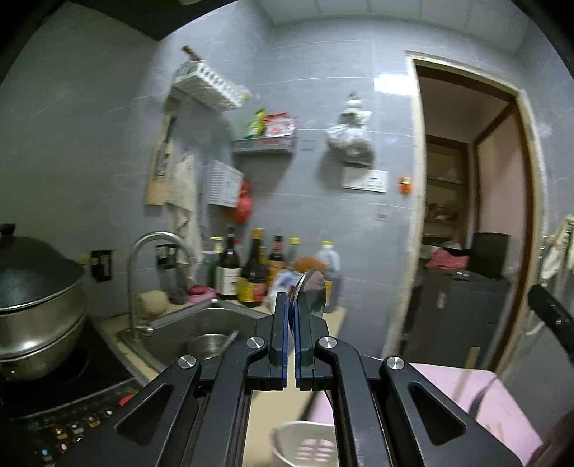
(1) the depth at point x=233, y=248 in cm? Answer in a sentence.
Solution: I'd say 79.0 cm.
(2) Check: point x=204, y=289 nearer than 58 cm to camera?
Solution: No
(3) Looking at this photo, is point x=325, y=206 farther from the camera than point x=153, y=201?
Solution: Yes
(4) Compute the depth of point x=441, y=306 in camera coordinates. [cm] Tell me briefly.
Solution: Estimated at 104.9 cm.
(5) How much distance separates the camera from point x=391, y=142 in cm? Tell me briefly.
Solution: Close to 74.1 cm.
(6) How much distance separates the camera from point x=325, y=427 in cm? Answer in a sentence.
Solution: It's about 15.8 cm away.
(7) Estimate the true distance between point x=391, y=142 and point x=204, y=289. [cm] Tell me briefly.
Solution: Around 91.4 cm.
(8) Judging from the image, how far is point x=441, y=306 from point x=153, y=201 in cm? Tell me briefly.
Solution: Just about 149.2 cm.
